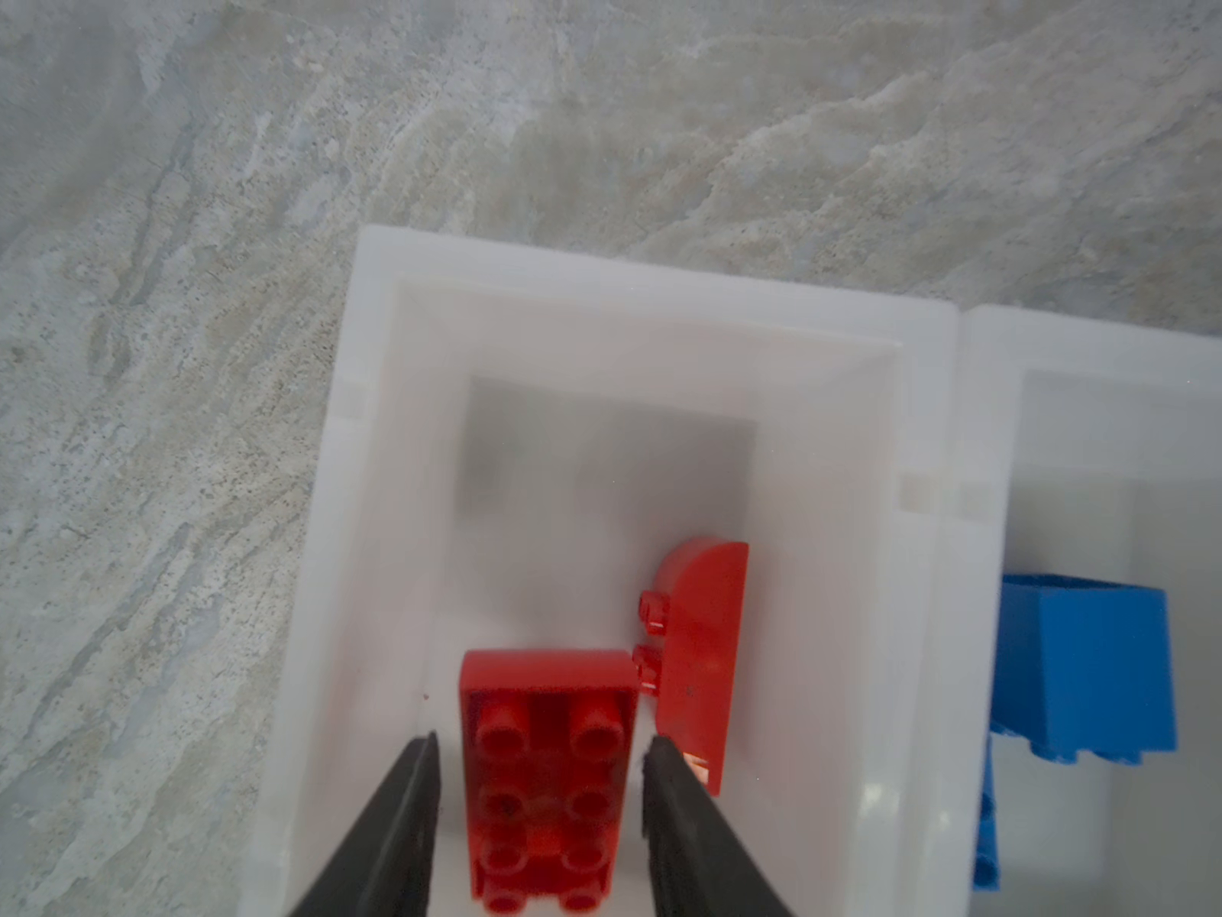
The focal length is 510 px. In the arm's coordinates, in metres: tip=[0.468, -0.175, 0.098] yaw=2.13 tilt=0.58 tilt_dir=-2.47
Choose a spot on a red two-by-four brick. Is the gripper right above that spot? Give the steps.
Red two-by-four brick: at (548, 782)
Spot straight below the gripper: (535, 768)
Offset right in the picture ≈ 0.001 m
Offset up in the picture ≈ -0.003 m
Picture right, in the arm's axes = (cos(yaw), sin(yaw)) = (cos(2.13), sin(2.13)) = (-0.531, 0.848)
Picture up, in the arm's axes = (-sin(yaw), cos(yaw)) = (-0.848, -0.531)
Move = offset right · picture right + offset up · picture up = 0.001 · (-0.531, 0.848) + (-0.003) · (-0.848, -0.531) = (0.002, 0.002) m
Target = tip + move = (0.468, -0.175) + (0.002, 0.002) = (0.470, -0.173) m
Length of the move = √(0.002² + 0.002²) = 0.003 m
Lined up (within 0.02 m)? 0.003 < 0.02, so yes
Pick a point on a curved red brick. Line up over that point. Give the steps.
Curved red brick: at (699, 659)
Spot straight below the gripper: (535, 768)
Offset right in the picture ≈ 0.041 m
Offset up in the picture ≈ 0.007 m
Picture right, in the arm's axes = (cos(yaw), sin(yaw)) = (cos(2.13), sin(2.13)) = (-0.531, 0.848)
Picture up, in the arm's axes = (-sin(yaw), cos(yaw)) = (-0.848, -0.531)
Move = offset right · picture right + offset up · picture up = 0.041 · (-0.531, 0.848) + 0.007 · (-0.848, -0.531) = (-0.028, 0.031) m
Target = tip + move = (0.468, -0.175) + (-0.028, 0.031) = (0.440, -0.144) m
Length of the move = √((-0.028)² + 0.031²) = 0.042 m
Lined up before the move (within 0.02 m)? 0.042 ≥ 0.02, so no
